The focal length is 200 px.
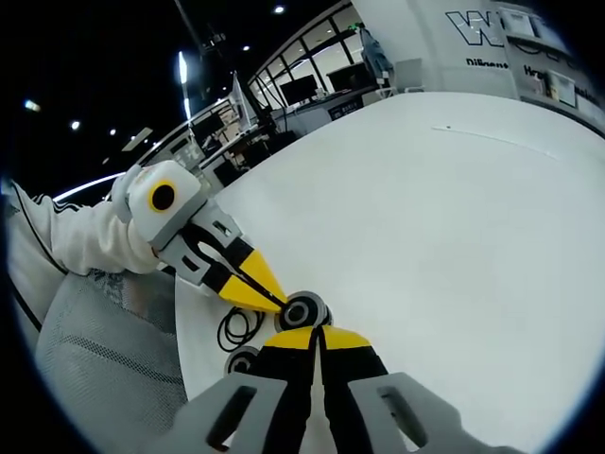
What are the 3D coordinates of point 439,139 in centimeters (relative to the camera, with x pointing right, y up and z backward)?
(22.5, 16.6, -27.8)

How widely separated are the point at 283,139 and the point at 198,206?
2.679 metres

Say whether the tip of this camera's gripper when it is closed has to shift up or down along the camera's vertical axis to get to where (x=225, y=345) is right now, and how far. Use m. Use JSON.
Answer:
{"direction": "down", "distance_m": 0.046}

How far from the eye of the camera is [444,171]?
0.210 metres

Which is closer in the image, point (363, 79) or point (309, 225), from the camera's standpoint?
point (309, 225)

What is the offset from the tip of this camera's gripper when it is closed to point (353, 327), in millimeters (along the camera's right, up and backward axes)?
(24, -6, -3)

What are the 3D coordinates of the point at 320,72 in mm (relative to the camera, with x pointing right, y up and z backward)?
(158, 3282, -3140)

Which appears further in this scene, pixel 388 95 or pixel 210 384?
pixel 388 95

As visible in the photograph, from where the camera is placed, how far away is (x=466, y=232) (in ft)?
0.455

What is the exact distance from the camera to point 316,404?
0.094 m

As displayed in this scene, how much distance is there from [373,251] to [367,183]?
0.123 metres

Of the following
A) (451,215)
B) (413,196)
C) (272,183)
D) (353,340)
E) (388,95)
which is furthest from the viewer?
(388,95)

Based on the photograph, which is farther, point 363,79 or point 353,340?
point 363,79

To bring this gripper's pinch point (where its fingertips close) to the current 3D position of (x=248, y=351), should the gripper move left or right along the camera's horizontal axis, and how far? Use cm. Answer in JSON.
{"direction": "left", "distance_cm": 5.3}

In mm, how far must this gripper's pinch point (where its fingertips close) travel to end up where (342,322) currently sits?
21

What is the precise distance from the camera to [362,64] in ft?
7.151

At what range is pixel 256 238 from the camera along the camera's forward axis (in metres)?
0.269

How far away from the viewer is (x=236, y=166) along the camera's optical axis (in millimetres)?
3736

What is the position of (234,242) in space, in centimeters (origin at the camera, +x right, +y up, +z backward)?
(-6.7, -0.9, -16.1)

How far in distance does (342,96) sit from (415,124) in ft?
6.062

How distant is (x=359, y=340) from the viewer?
0.083 metres

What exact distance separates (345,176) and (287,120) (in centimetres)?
241.9

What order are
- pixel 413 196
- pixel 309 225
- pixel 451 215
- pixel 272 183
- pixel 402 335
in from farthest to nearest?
1. pixel 272 183
2. pixel 309 225
3. pixel 413 196
4. pixel 451 215
5. pixel 402 335

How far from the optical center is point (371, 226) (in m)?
0.197

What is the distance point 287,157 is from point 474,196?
0.463m

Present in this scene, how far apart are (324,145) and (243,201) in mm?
246

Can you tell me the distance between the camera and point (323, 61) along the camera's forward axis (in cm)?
287.7
